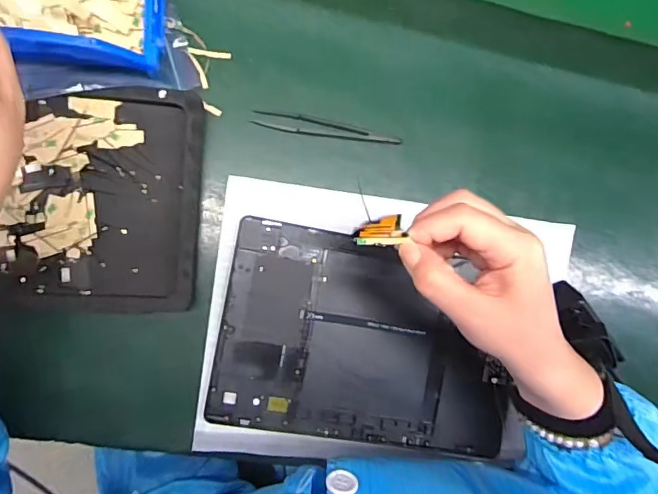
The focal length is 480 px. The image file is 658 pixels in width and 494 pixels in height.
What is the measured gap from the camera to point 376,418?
377 mm

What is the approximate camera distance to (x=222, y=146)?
1.187 feet

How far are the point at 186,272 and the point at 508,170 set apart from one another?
0.882 feet

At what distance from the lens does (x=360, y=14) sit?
0.372m

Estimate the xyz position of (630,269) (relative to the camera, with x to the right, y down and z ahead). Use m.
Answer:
(0.259, 0.020, 0.415)

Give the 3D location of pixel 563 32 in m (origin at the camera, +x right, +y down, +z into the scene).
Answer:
(0.205, -0.188, 0.423)

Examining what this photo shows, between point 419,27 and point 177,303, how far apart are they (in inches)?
11.20

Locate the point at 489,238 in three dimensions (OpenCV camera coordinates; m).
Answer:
(0.084, -0.004, 0.253)

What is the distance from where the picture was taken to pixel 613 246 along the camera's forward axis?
41.5 centimetres

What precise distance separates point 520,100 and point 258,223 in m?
0.242

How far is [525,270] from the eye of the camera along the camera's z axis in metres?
0.250

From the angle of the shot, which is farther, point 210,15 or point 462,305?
point 210,15

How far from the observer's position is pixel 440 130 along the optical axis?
386mm

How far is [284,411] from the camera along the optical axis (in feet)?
1.210

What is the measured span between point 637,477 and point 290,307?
9.74 inches

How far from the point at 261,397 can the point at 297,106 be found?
0.222m

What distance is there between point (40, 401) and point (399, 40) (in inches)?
14.82

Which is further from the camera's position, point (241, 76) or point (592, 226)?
point (592, 226)

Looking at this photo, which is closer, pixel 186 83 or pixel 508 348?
pixel 508 348

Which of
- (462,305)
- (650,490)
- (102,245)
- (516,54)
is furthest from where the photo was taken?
(516,54)

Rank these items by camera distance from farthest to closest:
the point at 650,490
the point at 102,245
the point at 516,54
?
the point at 516,54
the point at 102,245
the point at 650,490

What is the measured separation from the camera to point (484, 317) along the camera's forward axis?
0.825 feet

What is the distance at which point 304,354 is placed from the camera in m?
0.372
